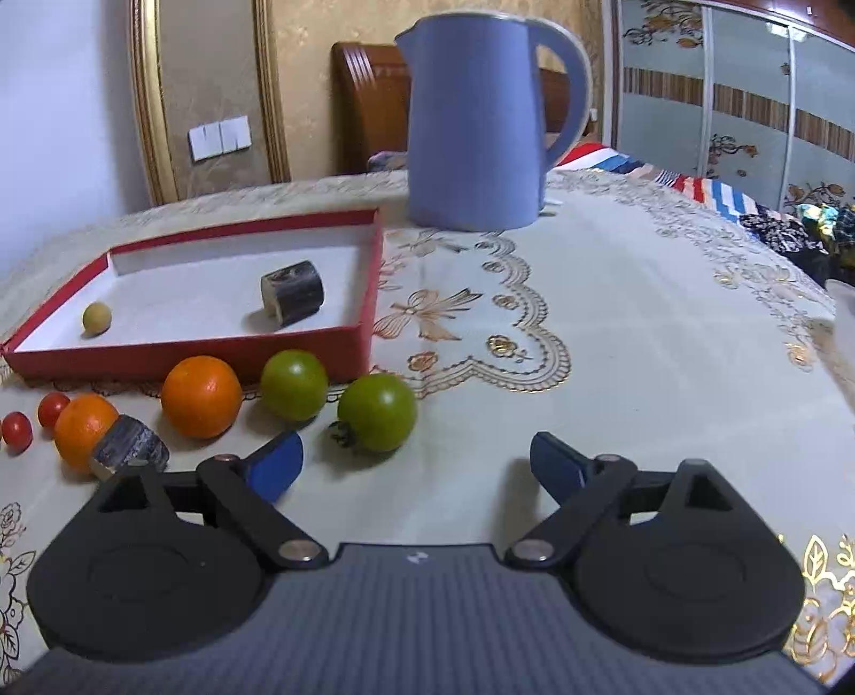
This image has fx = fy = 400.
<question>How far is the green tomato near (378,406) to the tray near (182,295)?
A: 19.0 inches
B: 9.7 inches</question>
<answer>B</answer>
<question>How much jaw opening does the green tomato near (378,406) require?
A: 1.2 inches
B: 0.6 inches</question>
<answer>A</answer>
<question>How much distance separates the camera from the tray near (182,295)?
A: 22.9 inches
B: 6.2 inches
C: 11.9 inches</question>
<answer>C</answer>
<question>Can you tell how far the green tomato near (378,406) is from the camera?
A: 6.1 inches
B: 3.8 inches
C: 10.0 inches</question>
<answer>A</answer>
